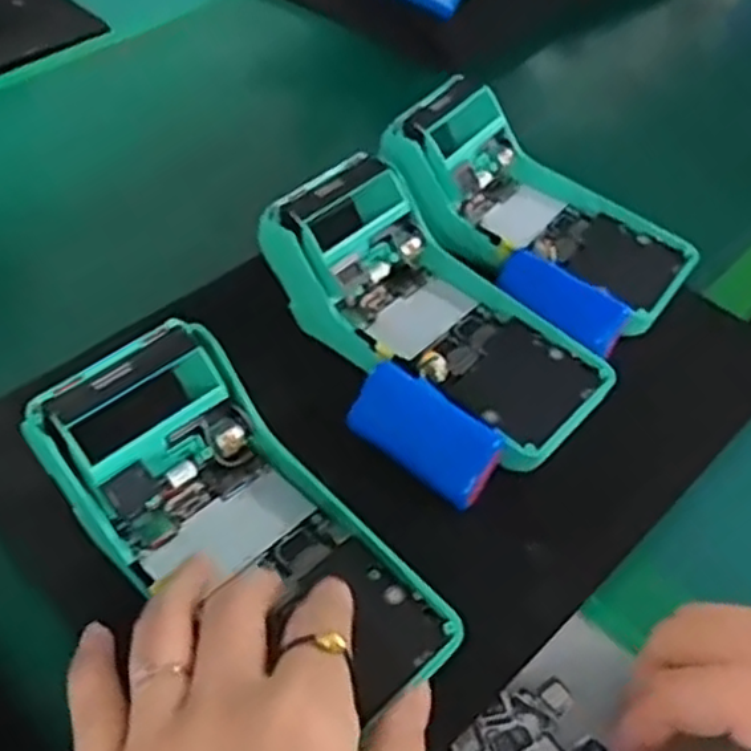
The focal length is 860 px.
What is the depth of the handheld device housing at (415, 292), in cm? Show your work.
Edge pixels: (286, 194), (563, 444)
True size ≈ 17.9 cm
Size in pixels = sqrt((563 - 286)^2 + (444 - 194)^2) = 373 px
Distance = focal length * true size / size in pixels = 860 * 17.9 / 373 = 41.3 cm
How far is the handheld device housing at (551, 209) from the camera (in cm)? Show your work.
Edge pixels: (401, 112), (660, 316)
True size ≈ 17.8 cm
Size in pixels = sqrt((660 - 401)^2 + (316 - 112)^2) = 330 px
Distance = focal length * true size / size in pixels = 860 * 17.8 / 330 = 46.4 cm
